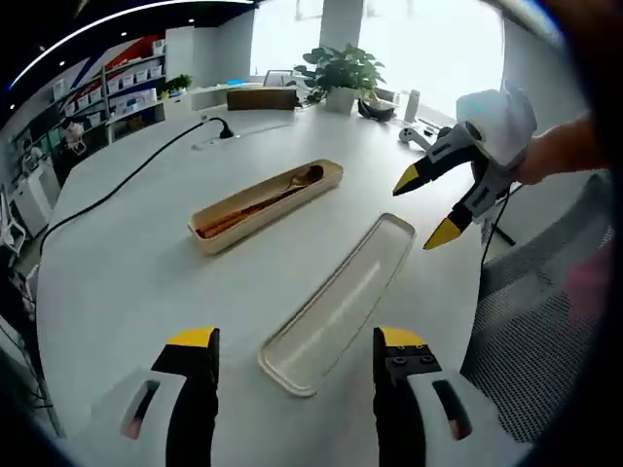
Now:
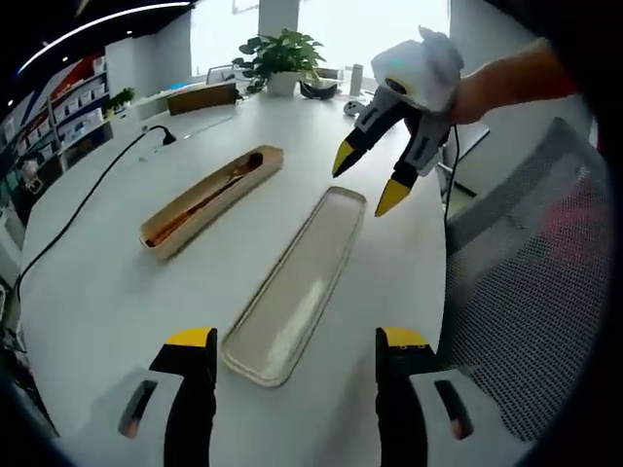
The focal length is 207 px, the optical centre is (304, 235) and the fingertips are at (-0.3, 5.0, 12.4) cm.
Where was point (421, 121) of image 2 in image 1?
[487, 170]
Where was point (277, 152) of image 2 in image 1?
[337, 169]
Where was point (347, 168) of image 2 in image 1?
[407, 191]
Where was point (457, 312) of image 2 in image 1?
[478, 353]
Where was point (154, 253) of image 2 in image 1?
[202, 245]
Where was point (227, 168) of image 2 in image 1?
[286, 176]
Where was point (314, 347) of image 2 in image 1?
[349, 364]
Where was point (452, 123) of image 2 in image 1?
[513, 179]
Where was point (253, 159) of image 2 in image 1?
[313, 171]
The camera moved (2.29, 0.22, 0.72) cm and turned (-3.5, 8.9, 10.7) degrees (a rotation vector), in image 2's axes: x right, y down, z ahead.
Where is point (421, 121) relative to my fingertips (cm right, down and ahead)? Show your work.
Match in image 1: (487, 170)
Lens distortion: too large to triangulate
Estimated depth: about 16.2 cm
Right of the camera: about 12.0 cm
Down from the camera: about -11.7 cm
From the fingertips = (right, down, depth) - fingertips = (12.0, -11.7, 16.2) - (-0.3, 5.0, 12.4) = (12.3, -16.7, 3.8) cm
Between the fingers? no
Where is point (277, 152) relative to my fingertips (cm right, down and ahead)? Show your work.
Match in image 1: (337, 169)
Lens distortion: too large to triangulate
Estimated depth: about 30.3 cm
Right of the camera: about -4.2 cm
Down from the camera: about -13.0 cm
From the fingertips = (right, down, depth) - fingertips = (-4.2, -13.0, 30.3) - (-0.3, 5.0, 12.4) = (-3.9, -18.0, 17.9) cm
Between the fingers? no
